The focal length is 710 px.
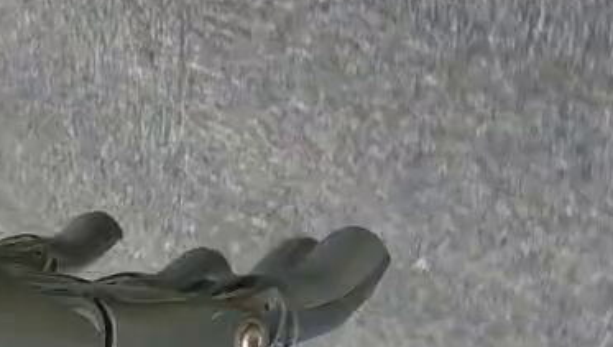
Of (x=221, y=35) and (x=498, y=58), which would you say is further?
(x=221, y=35)

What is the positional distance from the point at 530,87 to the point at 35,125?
78.9 centimetres

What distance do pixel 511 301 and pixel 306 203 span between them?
0.801 feet

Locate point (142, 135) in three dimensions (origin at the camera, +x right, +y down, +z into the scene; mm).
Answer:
(-231, -53, 972)

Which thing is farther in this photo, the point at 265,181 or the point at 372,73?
the point at 265,181

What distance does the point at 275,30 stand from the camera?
77.4cm

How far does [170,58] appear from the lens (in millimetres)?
878

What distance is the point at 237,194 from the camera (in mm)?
911

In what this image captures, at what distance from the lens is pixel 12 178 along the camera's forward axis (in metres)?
1.246

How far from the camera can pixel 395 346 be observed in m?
0.867

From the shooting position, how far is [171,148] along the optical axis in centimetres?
94.6

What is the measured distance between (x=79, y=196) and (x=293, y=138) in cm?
48.0

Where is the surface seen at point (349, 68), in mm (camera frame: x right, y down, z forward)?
(40, -108, 745)

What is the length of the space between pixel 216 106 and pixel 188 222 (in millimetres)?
205

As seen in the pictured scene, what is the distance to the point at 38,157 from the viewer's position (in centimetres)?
115.6

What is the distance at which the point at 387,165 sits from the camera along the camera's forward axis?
770mm

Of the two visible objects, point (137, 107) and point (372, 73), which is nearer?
point (372, 73)

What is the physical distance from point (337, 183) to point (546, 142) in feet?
0.759

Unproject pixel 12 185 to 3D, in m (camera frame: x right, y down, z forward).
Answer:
(-0.547, 0.022, 1.254)

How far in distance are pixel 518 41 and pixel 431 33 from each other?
7.8cm

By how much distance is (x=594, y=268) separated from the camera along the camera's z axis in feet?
2.279
